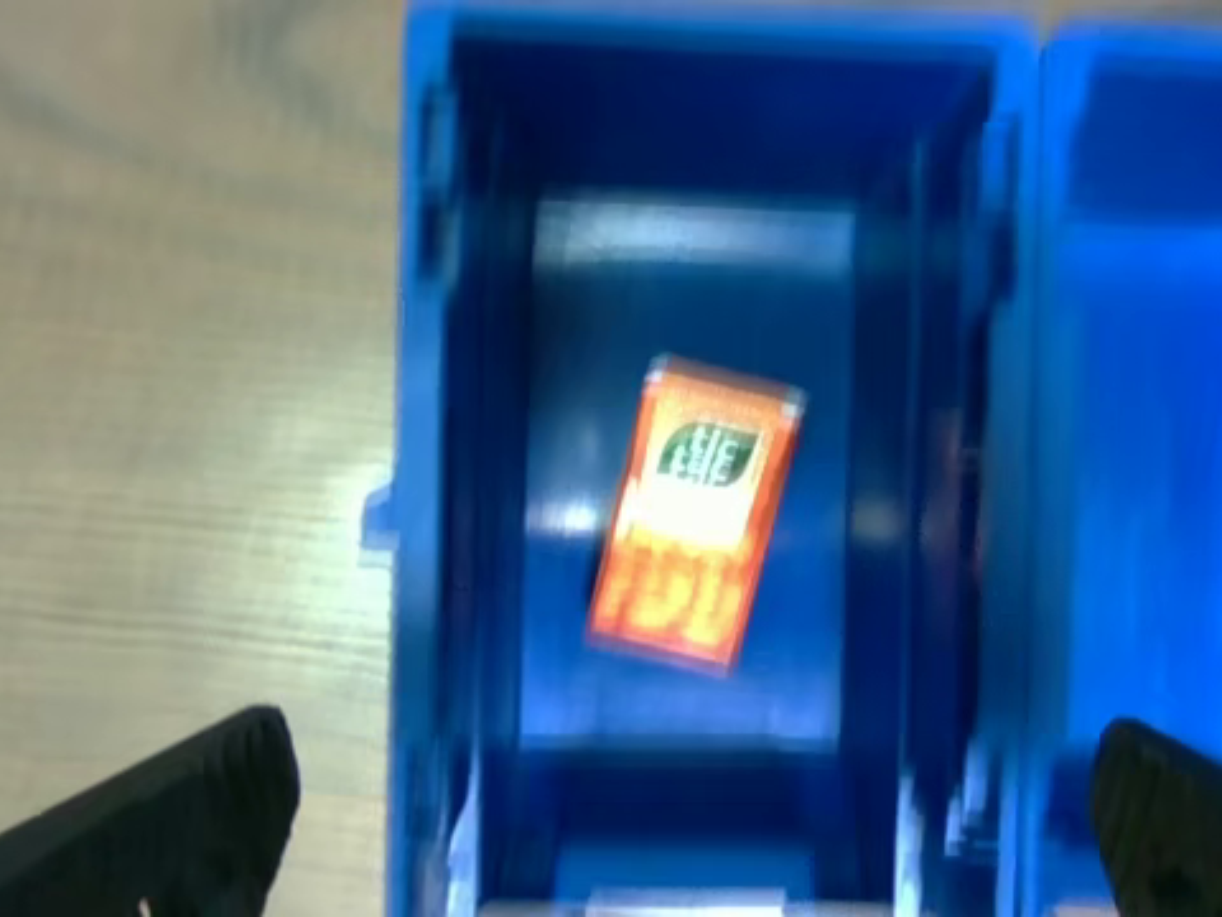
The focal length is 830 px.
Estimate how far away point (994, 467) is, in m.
0.131
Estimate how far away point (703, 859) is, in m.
0.183
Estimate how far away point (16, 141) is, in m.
0.207
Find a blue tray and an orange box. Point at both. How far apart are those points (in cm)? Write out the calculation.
Blue tray: pixel (1095, 255), depth ~ 21.2 cm
Orange box: pixel (719, 419), depth ~ 18.4 cm
Offset in the image plane ~ 10.8 cm
Depth offset = 21.2 - 18.4 = 2.8 cm
Total distance = sqrt(offset in the image plane**2 + depth offset**2) = sqrt(10.8**2 + 2.8**2) = 11.2 cm
